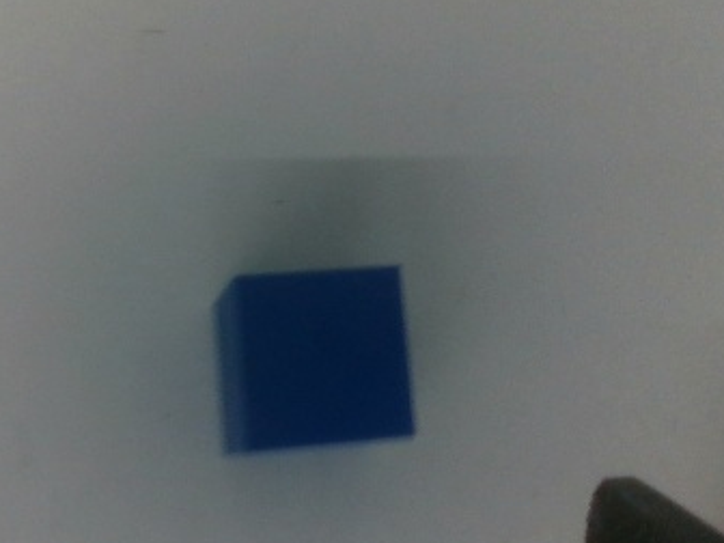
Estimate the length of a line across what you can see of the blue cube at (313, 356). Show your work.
Physical size: about 5.0 cm
Edges: (309, 273), (319, 445)
Size in the image = sqrt((319 - 309)^2 + (445 - 273)^2) = 172 px
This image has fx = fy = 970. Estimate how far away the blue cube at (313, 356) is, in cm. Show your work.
Distance = focal length * physical size / size in the image = 970 * 5.0 / 172 = 28.2 cm
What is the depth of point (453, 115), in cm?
35.8
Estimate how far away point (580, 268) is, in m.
0.357
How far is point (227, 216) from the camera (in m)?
0.337
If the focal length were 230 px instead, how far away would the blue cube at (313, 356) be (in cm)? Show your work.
Distance = focal length * physical size / size in the image = 230 * 5.0 / 172 = 6.7 cm
